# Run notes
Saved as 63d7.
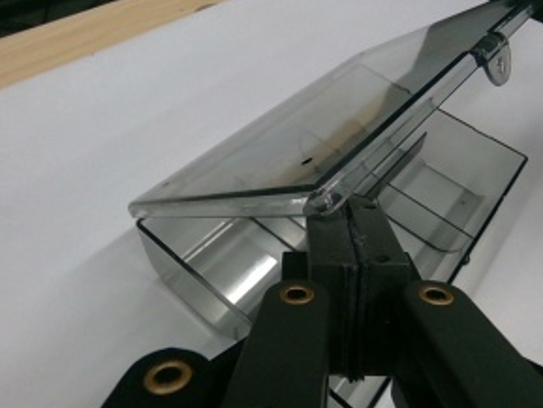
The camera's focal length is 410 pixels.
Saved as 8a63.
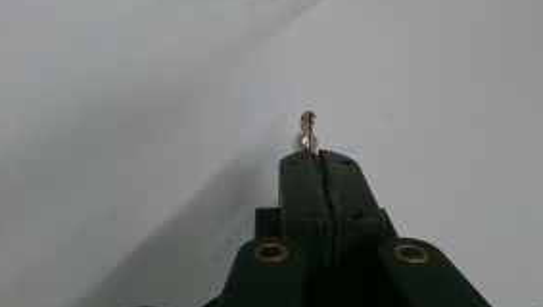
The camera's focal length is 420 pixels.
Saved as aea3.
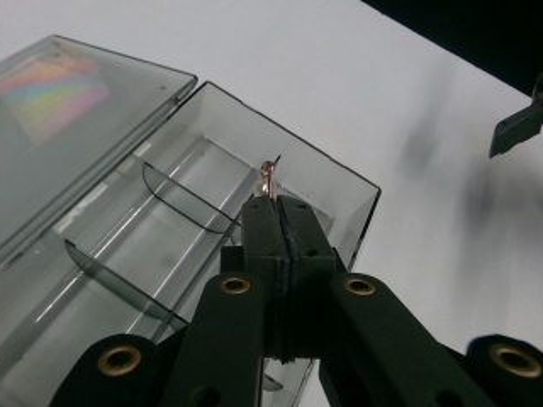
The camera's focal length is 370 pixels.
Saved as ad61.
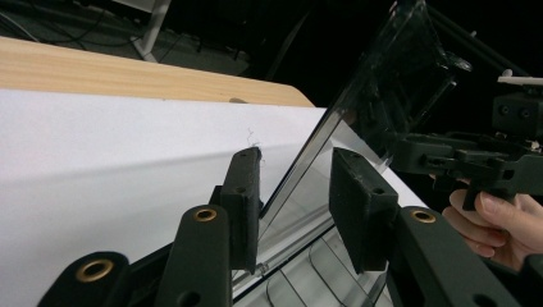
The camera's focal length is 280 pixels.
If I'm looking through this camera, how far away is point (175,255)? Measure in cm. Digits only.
5.4
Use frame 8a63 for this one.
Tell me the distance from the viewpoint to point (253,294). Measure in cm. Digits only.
6.2
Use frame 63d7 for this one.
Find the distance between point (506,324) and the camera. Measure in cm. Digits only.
21.1
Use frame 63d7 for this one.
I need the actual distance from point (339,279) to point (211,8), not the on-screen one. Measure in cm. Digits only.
38.0
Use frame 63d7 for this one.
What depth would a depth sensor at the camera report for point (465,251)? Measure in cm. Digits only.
18.3
